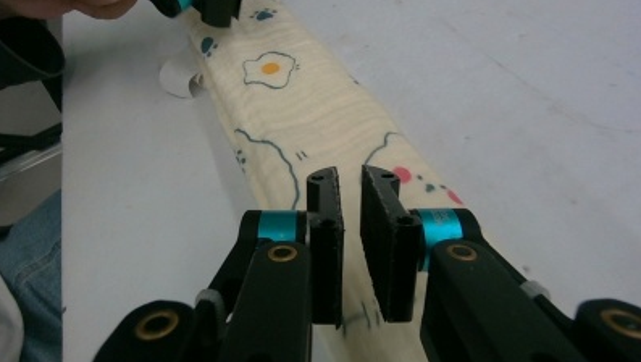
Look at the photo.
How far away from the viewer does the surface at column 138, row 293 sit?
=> 170 millimeters
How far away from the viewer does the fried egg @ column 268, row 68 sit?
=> 203 millimeters
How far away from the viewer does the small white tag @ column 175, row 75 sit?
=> 243 millimeters
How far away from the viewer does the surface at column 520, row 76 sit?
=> 179 millimeters
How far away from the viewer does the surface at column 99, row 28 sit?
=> 332 millimeters
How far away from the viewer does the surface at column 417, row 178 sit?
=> 134 millimeters
